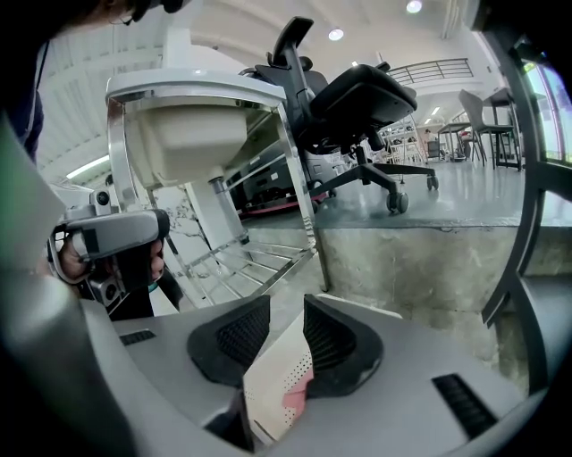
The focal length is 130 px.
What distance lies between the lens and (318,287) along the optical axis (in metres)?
0.569

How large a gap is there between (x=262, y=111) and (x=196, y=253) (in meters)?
1.046

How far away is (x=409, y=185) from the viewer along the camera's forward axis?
0.612 meters

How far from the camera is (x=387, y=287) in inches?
14.64

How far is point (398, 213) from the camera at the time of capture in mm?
330

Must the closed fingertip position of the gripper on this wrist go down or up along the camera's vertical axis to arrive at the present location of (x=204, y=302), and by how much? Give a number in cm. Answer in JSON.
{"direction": "down", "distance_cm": 40.1}

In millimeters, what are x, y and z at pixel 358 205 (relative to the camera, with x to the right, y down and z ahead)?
(303, -115, 524)

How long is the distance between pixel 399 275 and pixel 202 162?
679 millimetres

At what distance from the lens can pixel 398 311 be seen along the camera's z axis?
0.364 metres

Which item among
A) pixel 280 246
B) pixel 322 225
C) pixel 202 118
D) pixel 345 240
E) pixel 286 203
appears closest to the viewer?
pixel 202 118

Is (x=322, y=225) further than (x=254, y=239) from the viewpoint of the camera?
No

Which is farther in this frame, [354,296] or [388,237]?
[354,296]

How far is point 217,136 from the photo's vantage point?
0.925 ft

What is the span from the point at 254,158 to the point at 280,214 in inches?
15.27

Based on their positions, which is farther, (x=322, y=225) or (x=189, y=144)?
(x=322, y=225)

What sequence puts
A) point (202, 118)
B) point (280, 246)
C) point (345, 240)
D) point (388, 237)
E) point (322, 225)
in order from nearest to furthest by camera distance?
point (202, 118) < point (388, 237) < point (345, 240) < point (322, 225) < point (280, 246)

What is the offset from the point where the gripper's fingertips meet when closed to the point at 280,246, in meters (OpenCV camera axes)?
(-0.022, 0.007, 0.467)

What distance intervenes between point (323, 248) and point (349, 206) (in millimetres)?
231

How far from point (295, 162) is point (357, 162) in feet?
1.270

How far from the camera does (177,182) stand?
1.244 ft

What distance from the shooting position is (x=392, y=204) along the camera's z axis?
0.330m

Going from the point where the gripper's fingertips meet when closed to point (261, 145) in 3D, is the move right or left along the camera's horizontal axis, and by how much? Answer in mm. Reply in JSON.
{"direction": "left", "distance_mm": 98}

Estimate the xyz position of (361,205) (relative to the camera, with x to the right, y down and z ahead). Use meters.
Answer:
(0.307, -0.112, 0.510)

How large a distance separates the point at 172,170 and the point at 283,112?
37.8 cm

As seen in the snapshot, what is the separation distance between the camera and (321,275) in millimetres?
516

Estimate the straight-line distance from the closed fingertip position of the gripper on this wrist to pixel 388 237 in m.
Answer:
0.353

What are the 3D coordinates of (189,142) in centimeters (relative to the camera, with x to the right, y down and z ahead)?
(-22.5, -21.1, 23.9)
